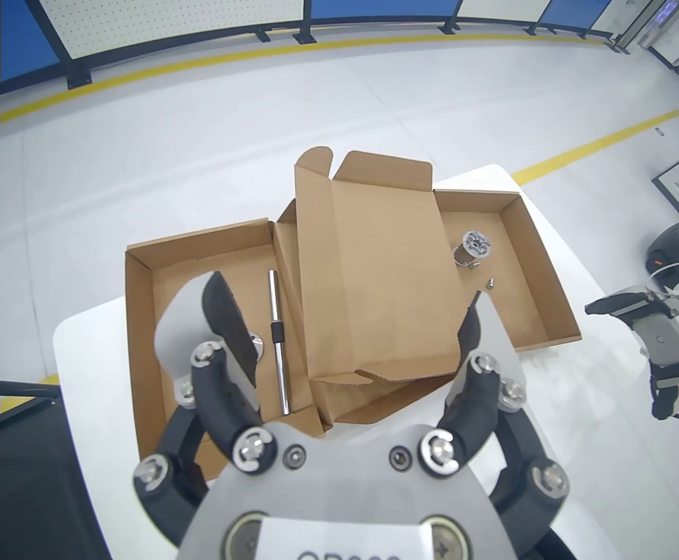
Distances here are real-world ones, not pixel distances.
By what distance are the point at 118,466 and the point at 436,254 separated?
0.570 meters

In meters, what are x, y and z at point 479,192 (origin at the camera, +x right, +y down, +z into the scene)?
(0.293, -0.182, 0.513)

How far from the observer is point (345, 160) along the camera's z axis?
0.404 meters

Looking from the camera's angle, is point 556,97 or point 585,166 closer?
point 585,166

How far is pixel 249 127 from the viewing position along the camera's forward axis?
4.205ft

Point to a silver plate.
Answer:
(258, 347)

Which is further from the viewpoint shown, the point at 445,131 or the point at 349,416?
the point at 445,131

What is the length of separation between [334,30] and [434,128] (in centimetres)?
110.0

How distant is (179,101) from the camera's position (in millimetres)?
1291

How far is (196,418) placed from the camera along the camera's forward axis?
82 mm

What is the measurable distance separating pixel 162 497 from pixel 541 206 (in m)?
1.914

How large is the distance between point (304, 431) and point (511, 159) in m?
1.904

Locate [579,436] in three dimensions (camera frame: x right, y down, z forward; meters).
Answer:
(0.442, 0.284, 0.424)

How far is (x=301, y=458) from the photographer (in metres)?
0.061

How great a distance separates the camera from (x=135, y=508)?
12.24 inches

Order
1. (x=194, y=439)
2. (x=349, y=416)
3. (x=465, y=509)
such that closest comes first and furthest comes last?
1. (x=465, y=509)
2. (x=194, y=439)
3. (x=349, y=416)

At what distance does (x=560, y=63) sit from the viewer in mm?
2266

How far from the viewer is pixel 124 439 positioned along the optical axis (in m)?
0.338
